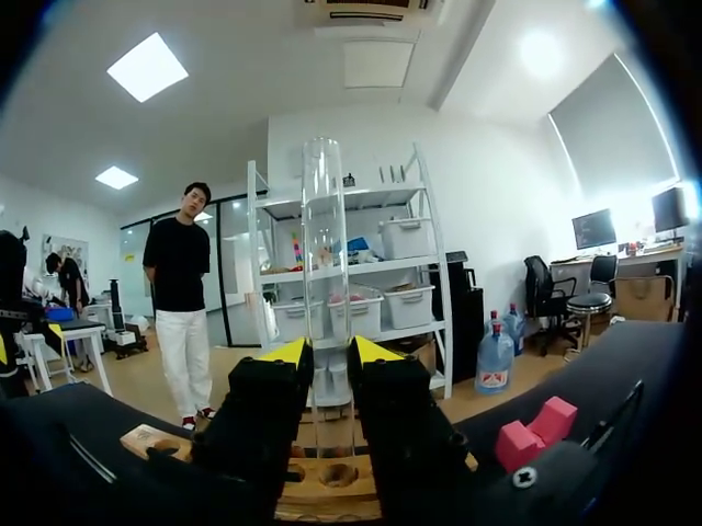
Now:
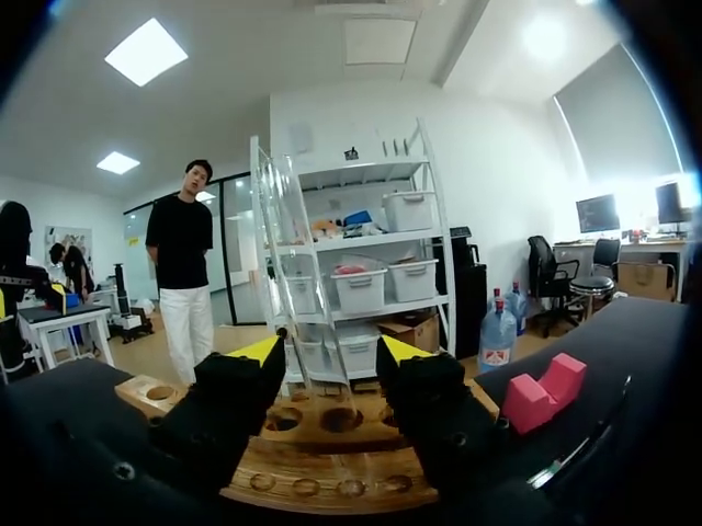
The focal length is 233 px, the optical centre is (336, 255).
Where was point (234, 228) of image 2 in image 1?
[230, 249]
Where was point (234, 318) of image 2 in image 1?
[229, 339]
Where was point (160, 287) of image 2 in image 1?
[157, 307]
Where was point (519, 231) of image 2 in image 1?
[515, 252]
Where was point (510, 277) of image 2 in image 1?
[507, 299]
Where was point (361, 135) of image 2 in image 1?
[358, 161]
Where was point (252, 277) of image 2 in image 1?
[248, 300]
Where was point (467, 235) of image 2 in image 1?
[464, 259]
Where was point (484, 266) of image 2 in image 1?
[480, 290]
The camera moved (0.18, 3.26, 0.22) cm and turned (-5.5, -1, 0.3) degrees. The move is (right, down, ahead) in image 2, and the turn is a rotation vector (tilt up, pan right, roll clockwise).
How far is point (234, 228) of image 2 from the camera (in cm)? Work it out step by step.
Same point in image 1: (230, 249)
Lens distortion: too large to triangulate
Estimated depth: about 322.7 cm
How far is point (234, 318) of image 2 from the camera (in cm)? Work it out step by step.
Same point in image 1: (229, 339)
Lens distortion: too large to triangulate
Estimated depth: about 325.0 cm
